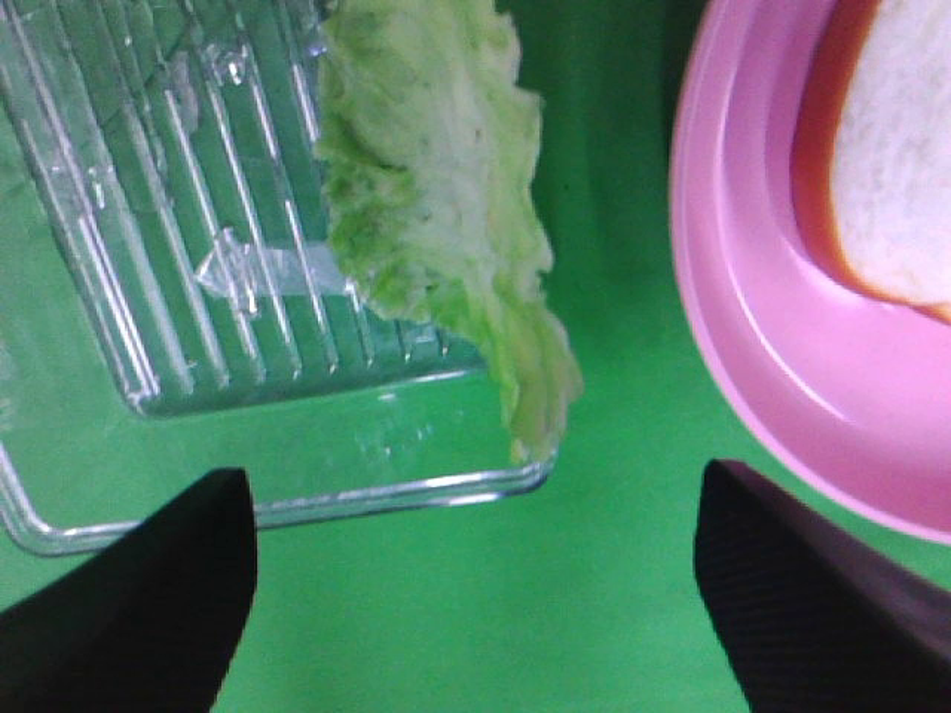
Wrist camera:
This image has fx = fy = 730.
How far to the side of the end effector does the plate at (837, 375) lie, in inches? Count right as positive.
3.9

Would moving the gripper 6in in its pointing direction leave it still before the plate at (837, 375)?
no

